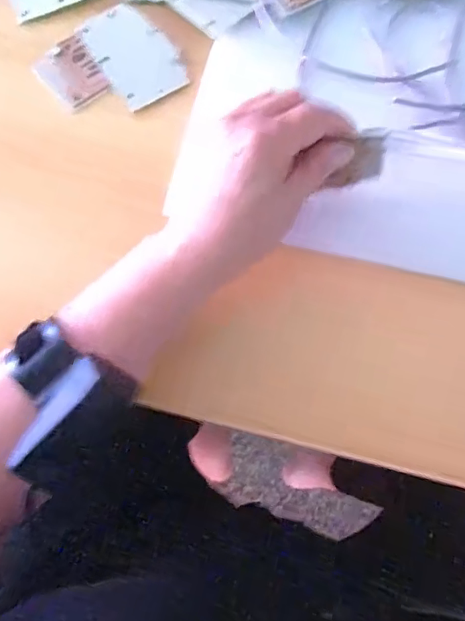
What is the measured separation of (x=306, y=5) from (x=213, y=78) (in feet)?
0.30

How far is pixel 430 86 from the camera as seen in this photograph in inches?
14.75

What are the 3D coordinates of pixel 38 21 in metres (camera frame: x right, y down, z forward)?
(-0.153, -0.228, 0.415)

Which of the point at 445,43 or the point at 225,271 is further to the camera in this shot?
the point at 445,43

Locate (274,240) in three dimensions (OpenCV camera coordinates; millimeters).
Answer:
(25, -41, 305)

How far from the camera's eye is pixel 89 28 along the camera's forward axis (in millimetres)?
409

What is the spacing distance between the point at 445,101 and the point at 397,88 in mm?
35

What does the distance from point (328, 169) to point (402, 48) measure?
5.93 inches

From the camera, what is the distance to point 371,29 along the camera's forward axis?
391 mm

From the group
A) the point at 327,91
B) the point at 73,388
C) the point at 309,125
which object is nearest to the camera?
the point at 73,388

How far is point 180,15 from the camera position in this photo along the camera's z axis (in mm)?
404

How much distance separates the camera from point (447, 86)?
374 mm

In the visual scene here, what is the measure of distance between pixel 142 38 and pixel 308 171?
0.20 m

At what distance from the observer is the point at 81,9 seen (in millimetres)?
416

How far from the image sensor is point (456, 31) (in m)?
0.39

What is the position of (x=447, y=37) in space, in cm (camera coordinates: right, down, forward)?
(15.9, -20.2, 38.6)

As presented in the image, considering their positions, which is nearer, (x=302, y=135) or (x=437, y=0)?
(x=302, y=135)

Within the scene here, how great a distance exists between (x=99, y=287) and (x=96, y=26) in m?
0.24

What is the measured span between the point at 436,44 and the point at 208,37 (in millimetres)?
169

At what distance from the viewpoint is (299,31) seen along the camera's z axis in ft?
1.28

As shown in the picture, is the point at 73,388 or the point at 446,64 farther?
the point at 446,64

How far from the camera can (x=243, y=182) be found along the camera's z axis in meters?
0.28

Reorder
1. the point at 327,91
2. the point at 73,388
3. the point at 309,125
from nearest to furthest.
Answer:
the point at 73,388
the point at 309,125
the point at 327,91
